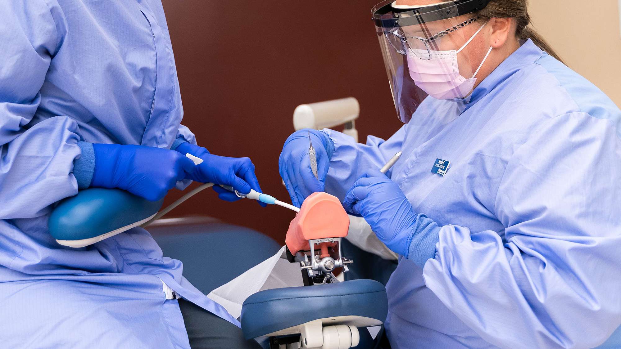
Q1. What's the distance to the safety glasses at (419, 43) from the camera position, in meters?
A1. 1.212 meters.

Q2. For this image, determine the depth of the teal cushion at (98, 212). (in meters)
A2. The camera is 1.060 meters from the teal cushion at (98, 212).

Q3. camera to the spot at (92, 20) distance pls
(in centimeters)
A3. 110.9 centimeters, roughly.

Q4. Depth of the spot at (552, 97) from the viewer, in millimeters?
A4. Somewhere near 1100 millimeters.

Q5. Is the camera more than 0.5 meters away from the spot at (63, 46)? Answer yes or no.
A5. Yes

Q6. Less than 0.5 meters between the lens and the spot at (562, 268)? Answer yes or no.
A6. No

